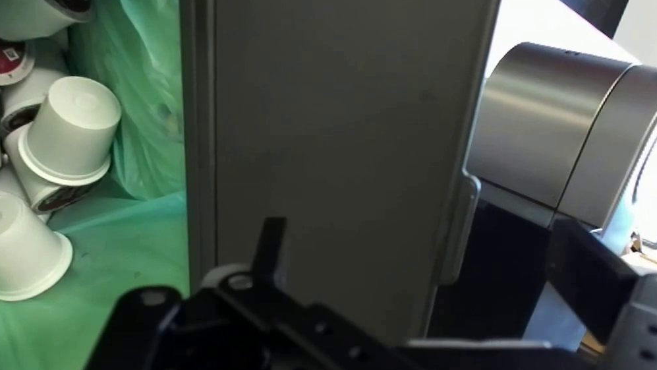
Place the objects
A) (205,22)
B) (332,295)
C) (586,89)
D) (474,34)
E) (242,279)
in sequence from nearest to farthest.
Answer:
(242,279), (474,34), (205,22), (332,295), (586,89)

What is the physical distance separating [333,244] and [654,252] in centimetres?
120.7

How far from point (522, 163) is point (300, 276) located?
233 millimetres

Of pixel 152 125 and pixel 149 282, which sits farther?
pixel 149 282

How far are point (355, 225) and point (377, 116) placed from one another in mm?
48

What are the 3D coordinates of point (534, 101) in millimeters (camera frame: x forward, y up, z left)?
(378, 65, -161)

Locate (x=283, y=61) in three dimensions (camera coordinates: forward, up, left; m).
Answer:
(0.188, 0.048, 0.018)

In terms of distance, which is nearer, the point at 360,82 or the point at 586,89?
the point at 360,82

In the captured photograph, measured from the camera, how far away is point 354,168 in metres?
0.191

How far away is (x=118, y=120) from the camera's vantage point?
27.0 centimetres

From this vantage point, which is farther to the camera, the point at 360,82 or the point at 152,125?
the point at 152,125

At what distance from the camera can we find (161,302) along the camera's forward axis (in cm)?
10.5

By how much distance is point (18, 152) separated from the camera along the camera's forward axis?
279 mm

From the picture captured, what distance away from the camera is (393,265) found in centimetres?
19.8

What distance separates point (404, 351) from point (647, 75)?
1.147ft

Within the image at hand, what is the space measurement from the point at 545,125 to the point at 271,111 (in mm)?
255

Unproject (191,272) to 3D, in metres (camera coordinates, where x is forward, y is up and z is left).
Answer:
(0.259, -0.047, 0.073)

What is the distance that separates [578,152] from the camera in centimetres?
35.3

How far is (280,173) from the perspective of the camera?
20.8cm

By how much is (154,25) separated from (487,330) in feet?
0.875

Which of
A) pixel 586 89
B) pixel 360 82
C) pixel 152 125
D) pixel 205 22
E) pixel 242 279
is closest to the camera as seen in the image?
pixel 242 279

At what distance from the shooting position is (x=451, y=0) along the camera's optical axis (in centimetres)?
15.3

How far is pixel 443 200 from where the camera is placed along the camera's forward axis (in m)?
0.178
